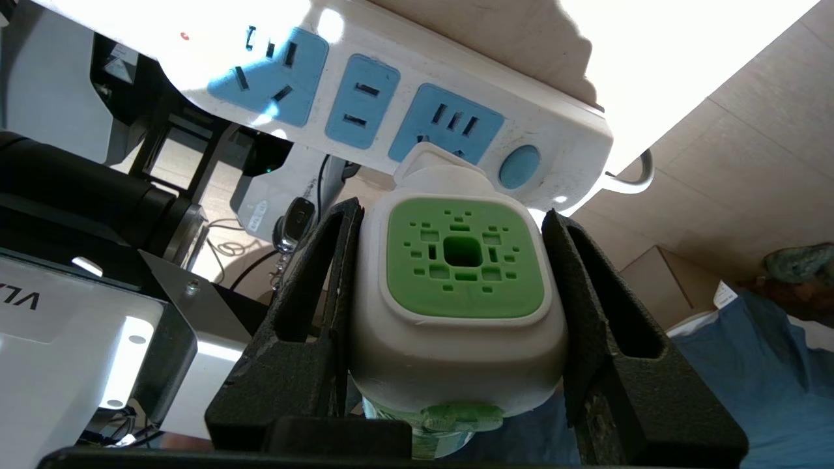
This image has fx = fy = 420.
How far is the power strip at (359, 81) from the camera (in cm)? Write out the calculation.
Real span ≈ 16.5 cm
Edge pixels: (184, 23), (604, 163)
Span in pixels = √((604 − 184)² + (163 − 23)²) = 443 px
Distance = focal length × real span / span in pixels = 420 × 16.5 / 443 = 15.6 cm
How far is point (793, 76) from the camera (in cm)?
96.0
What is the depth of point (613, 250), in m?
1.253
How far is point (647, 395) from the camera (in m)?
0.072
